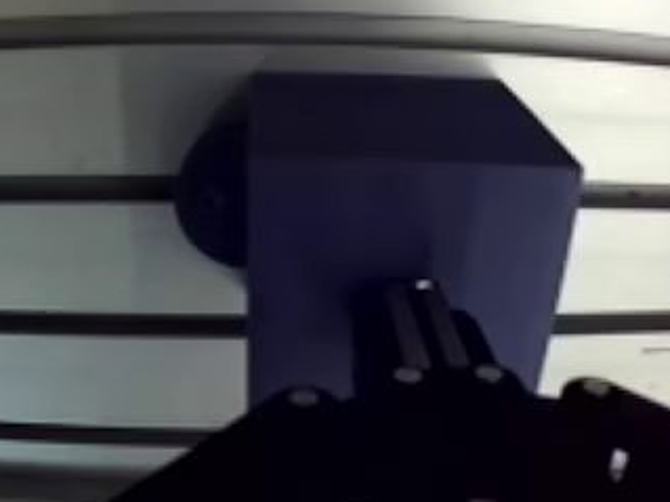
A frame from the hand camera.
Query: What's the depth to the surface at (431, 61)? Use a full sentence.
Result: Looking through the camera, the surface at (431, 61) is about 23.1cm away.
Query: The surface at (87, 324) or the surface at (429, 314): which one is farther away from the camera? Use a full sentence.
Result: Ranking the surface at (87, 324) and the surface at (429, 314) by depth, the farther comes out as the surface at (87, 324).
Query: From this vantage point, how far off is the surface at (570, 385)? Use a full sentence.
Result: Relative to the camera, the surface at (570, 385) sits at a depth of 13.8cm.
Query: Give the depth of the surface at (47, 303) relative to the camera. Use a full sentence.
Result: The distance between the lens and the surface at (47, 303) is 25.7cm.
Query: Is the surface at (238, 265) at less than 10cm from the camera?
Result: No.
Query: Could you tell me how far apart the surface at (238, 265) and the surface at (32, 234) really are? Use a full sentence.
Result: The segment joining the surface at (238, 265) and the surface at (32, 234) has a length of 6.8cm.
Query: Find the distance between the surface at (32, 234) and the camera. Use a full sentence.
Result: The depth of the surface at (32, 234) is 24.6cm.
